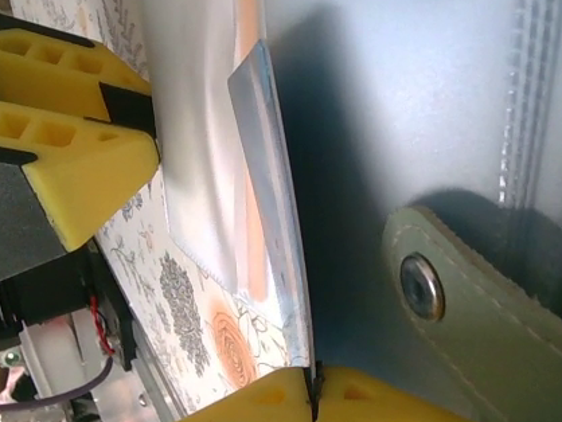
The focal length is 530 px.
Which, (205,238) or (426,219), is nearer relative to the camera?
(426,219)

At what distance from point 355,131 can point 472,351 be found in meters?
0.04

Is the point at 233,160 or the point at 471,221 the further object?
the point at 233,160

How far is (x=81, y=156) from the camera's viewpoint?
0.15 metres

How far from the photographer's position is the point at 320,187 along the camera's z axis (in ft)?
0.35

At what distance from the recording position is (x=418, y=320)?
0.244ft

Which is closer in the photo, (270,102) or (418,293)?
(418,293)

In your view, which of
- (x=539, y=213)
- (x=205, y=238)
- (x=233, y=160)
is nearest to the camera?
(x=539, y=213)

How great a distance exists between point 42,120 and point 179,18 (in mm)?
51

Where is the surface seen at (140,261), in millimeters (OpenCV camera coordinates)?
(-81, 29, 310)

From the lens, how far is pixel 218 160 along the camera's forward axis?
137mm

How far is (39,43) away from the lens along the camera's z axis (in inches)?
7.14

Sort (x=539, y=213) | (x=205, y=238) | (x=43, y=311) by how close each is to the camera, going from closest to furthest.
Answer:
(x=539, y=213), (x=205, y=238), (x=43, y=311)

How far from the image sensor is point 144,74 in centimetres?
21.0

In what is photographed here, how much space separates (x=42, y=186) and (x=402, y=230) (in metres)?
0.11

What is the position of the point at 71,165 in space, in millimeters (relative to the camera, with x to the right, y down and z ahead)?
(-57, -12, 147)

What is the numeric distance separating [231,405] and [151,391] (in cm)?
34.1

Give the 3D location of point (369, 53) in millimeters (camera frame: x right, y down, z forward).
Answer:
(14, -25, 82)

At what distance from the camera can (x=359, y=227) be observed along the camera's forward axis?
3.86 inches

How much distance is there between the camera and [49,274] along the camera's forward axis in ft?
1.42

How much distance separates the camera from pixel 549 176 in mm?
61

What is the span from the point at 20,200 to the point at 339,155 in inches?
3.82

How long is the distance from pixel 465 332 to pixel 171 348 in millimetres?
259
